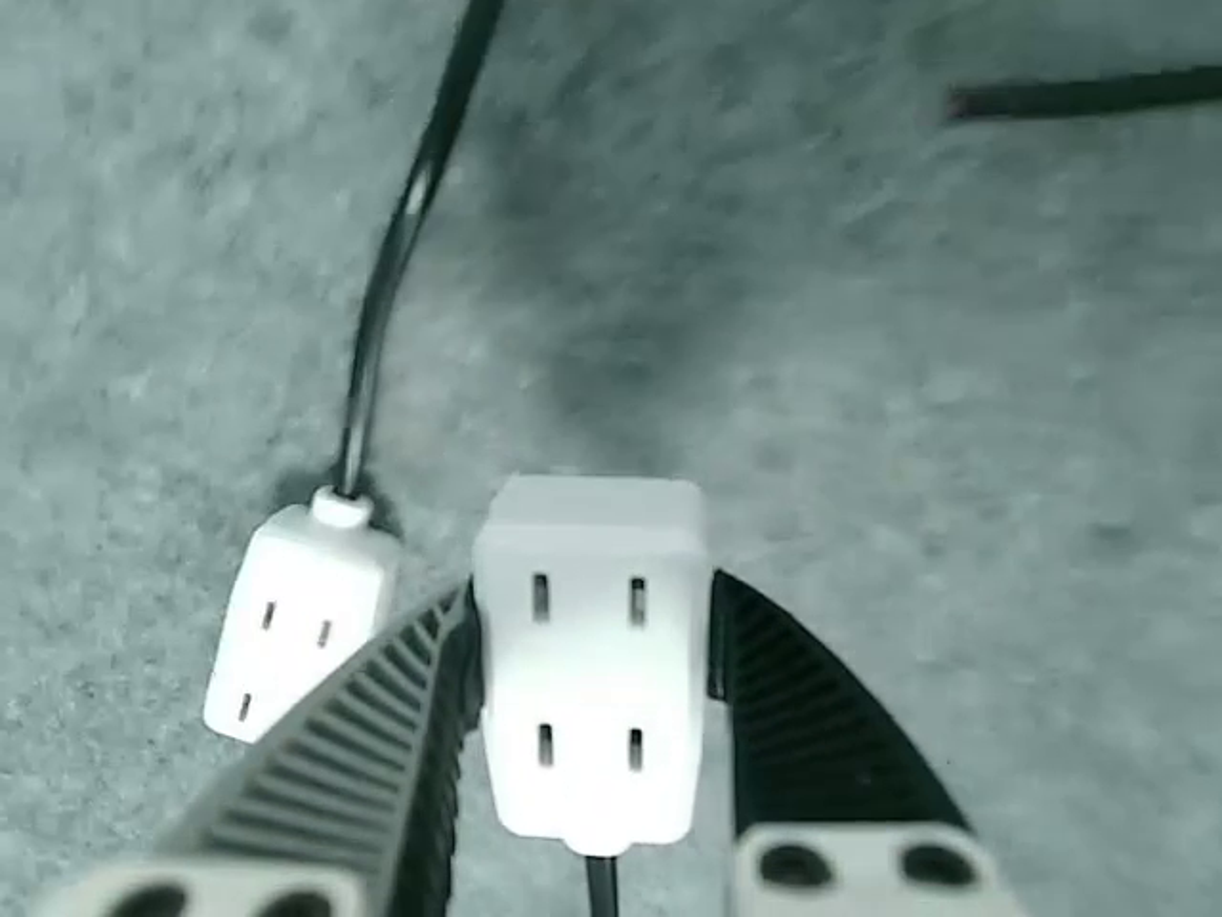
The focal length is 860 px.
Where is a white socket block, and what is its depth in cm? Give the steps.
Position in the image: (608, 600)
Edge pixels: (485, 663), (704, 668)
Span in pixels = sqrt((704 - 485)^2 + (668 - 663)^2) = 219 px
Real span ≈ 3.0 cm
Depth = focal length * real span / span in pixels = 860 * 3.0 / 219 = 11.8 cm
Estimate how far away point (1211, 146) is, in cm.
15.3
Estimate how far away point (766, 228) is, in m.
0.160
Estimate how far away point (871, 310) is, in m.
0.166
